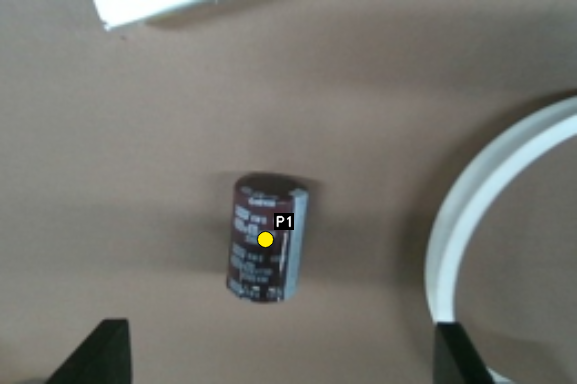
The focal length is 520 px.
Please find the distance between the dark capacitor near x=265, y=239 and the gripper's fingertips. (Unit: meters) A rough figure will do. ~0.05 metres
